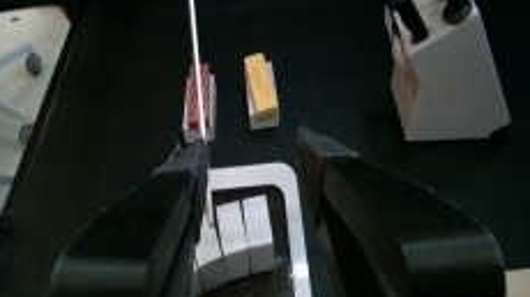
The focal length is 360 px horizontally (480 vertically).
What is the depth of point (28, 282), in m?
0.347
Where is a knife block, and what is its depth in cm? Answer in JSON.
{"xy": [445, 86], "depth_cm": 34.2}
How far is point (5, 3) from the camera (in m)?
0.616
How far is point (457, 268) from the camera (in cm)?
7.1
